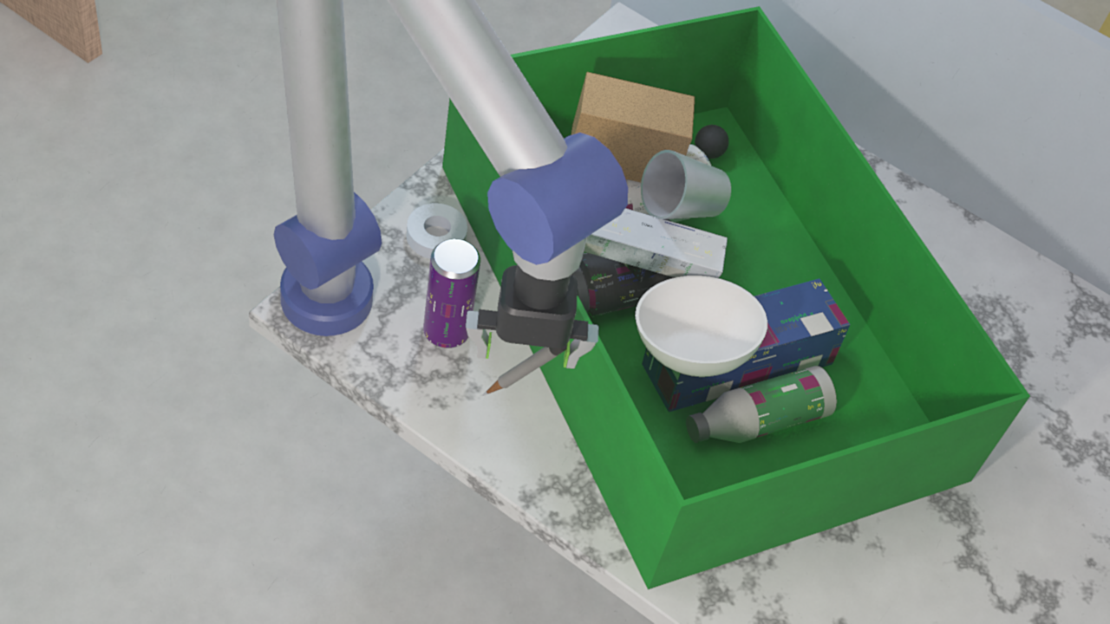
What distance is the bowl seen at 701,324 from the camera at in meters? about 1.62 m
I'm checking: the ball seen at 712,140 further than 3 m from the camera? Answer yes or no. no
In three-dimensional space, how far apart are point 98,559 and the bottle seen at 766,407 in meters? about 1.09 m
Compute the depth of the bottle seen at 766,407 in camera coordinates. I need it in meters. about 1.60 m
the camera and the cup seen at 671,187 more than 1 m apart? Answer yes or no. yes
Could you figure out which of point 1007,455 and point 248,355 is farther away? point 248,355
